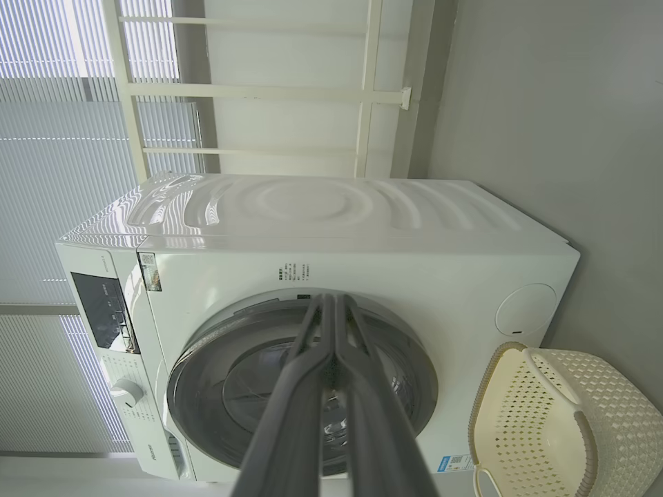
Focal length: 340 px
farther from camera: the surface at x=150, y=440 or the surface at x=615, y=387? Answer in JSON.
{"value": "surface at x=150, y=440"}
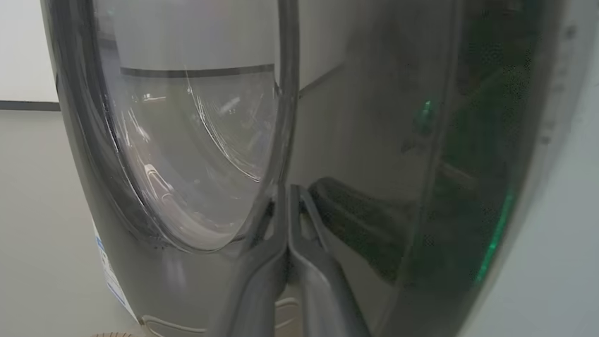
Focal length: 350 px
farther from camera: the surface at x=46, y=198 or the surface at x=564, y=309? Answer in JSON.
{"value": "surface at x=46, y=198"}
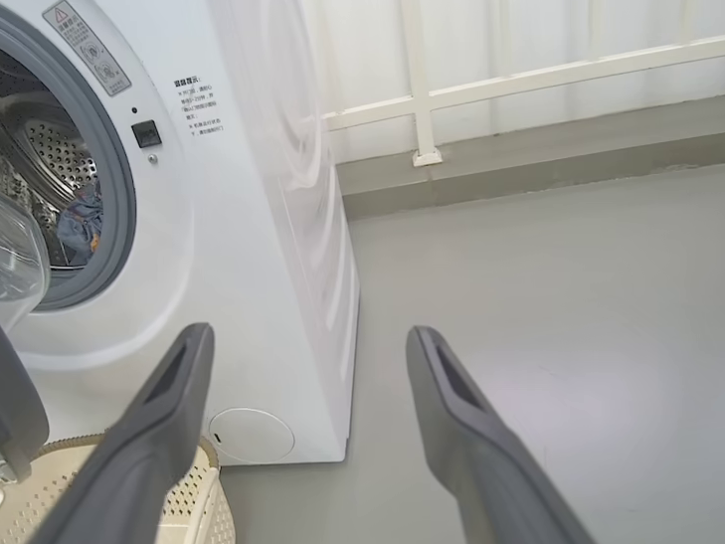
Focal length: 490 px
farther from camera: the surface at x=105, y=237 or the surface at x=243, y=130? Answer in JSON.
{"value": "surface at x=105, y=237"}
